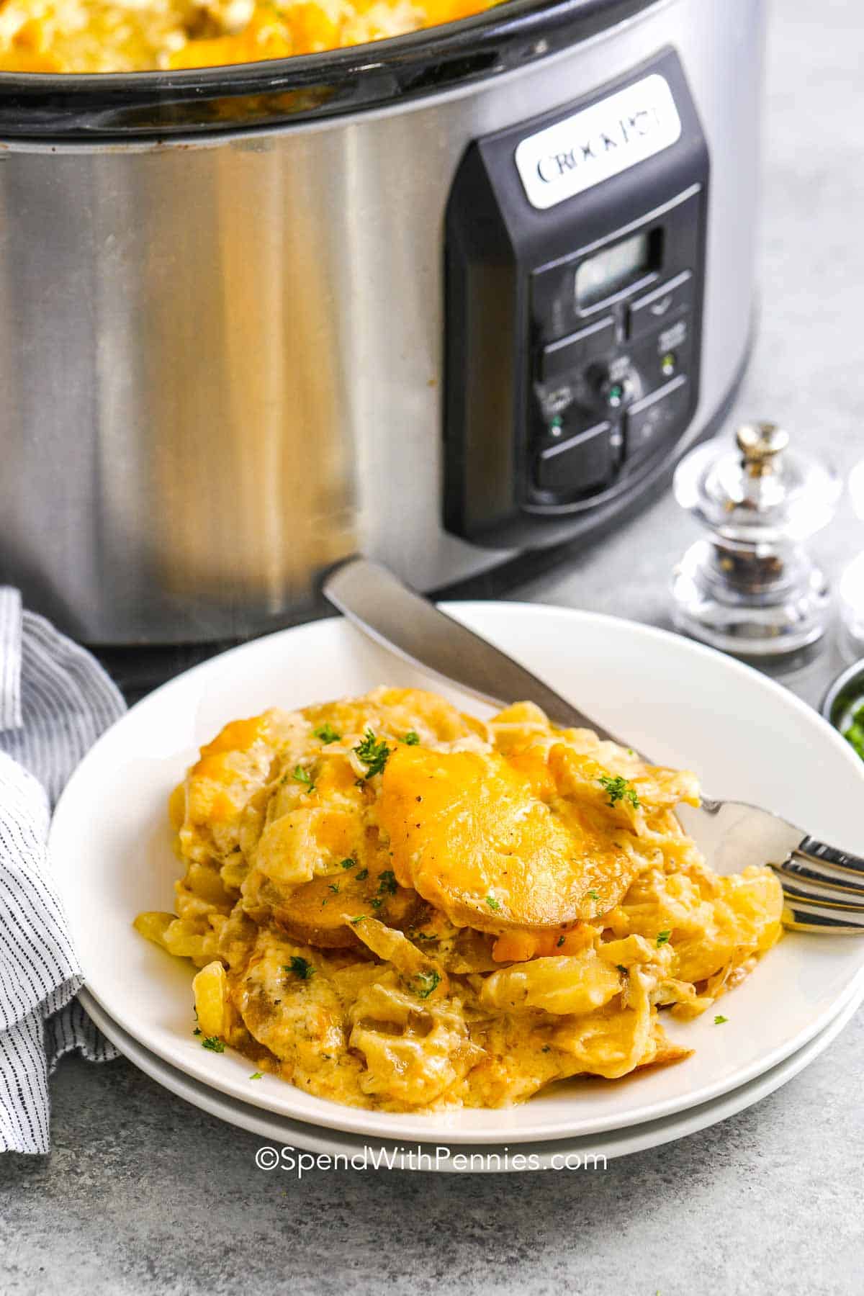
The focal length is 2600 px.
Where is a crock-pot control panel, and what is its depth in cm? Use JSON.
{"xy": [573, 307], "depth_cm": 73.4}
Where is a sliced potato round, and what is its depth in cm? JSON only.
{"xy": [497, 842], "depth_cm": 62.3}
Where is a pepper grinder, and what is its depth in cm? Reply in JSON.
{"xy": [753, 544], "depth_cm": 78.7}
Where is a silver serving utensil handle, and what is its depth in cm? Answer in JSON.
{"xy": [442, 641], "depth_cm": 73.8}
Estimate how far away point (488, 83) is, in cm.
68.6
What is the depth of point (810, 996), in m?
0.630
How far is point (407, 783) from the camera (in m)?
0.631
